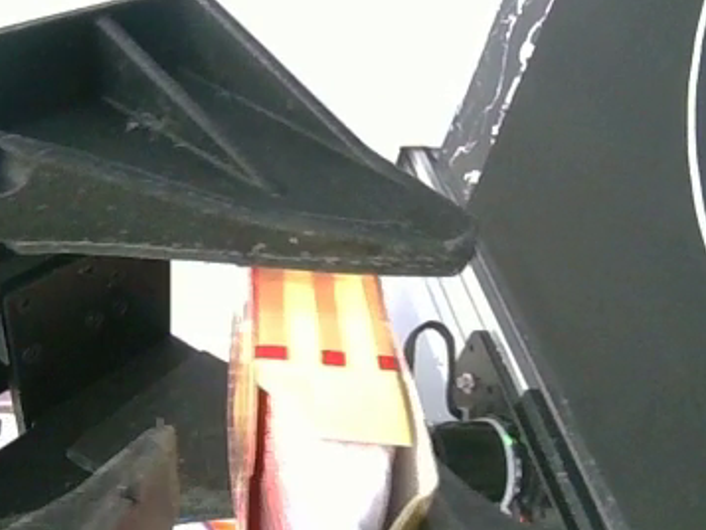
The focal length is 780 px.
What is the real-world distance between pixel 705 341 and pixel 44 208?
339mm

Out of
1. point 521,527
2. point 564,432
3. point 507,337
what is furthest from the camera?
point 507,337

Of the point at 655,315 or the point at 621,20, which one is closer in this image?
the point at 655,315

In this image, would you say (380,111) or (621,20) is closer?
(621,20)

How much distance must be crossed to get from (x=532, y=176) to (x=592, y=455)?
0.184m

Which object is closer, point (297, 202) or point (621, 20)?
point (297, 202)

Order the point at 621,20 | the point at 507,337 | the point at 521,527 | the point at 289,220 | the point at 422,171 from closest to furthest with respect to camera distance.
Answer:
the point at 521,527
the point at 289,220
the point at 621,20
the point at 507,337
the point at 422,171

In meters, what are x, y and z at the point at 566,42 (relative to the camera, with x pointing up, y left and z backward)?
(0.134, -0.128, -0.497)

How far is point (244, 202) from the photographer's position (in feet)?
0.399

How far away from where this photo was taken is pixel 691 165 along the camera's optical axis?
1.289ft

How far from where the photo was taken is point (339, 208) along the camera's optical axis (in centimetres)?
12.5

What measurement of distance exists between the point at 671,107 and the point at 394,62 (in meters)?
0.286

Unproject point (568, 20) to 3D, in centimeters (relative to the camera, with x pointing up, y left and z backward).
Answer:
(14.6, -12.9, -49.6)

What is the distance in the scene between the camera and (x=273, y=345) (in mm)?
116

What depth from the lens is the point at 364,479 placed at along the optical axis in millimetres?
101

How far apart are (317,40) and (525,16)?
0.538 feet

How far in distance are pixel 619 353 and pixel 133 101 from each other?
0.359m

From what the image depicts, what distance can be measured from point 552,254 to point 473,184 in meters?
0.123

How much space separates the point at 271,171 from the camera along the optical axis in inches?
5.03

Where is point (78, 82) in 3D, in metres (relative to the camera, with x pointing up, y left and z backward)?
(0.032, 0.048, -0.134)

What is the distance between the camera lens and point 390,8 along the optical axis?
618 mm

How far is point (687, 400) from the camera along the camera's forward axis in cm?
38.4

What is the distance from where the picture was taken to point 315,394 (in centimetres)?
11.0
